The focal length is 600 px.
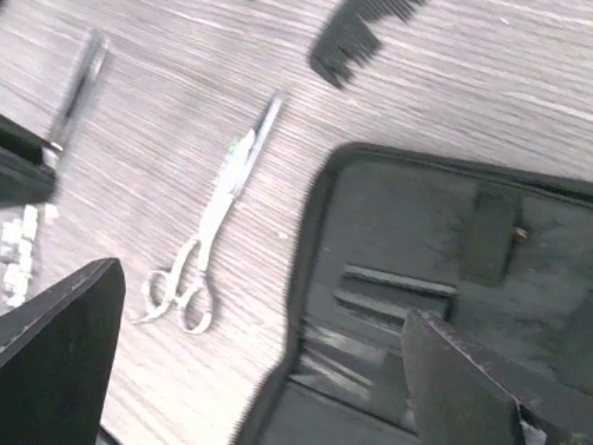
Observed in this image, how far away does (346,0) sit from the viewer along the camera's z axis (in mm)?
313

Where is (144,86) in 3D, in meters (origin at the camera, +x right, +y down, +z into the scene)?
(-0.098, -0.087, 0.383)

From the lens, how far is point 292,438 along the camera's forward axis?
11.37 inches

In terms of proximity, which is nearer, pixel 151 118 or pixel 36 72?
pixel 151 118

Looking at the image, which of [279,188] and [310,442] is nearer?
[310,442]

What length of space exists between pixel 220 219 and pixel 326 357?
0.102 m

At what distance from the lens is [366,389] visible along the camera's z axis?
0.922ft

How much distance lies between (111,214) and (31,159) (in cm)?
15.2

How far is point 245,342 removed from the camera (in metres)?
0.329

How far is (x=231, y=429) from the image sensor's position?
0.330 metres

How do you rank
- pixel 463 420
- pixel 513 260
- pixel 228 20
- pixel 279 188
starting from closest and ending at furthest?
pixel 463 420
pixel 513 260
pixel 279 188
pixel 228 20

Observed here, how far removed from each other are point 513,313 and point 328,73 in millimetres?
150

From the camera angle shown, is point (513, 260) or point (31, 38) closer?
point (513, 260)

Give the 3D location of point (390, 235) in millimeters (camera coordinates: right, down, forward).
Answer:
(43, 6, 278)

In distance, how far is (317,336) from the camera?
299mm

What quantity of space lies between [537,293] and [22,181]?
21.1 centimetres

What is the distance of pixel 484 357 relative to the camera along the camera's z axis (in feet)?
0.359

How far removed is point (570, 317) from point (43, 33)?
40.0 cm

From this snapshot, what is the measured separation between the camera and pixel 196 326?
1.137 feet

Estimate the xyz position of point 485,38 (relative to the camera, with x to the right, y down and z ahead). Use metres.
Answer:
(0.084, -0.082, 0.276)

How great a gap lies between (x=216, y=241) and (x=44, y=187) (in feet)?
0.395

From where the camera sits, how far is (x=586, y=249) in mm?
234

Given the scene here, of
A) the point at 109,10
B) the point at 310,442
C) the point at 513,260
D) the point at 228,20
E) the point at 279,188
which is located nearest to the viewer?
the point at 513,260
